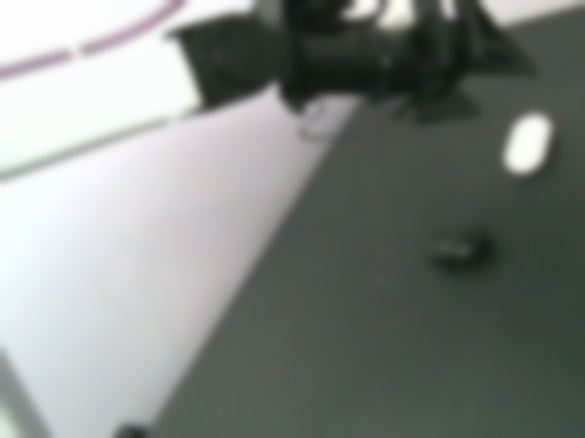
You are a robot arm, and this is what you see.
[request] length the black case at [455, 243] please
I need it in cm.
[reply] 6.0 cm
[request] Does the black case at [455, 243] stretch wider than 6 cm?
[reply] no
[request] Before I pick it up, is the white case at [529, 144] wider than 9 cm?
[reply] no
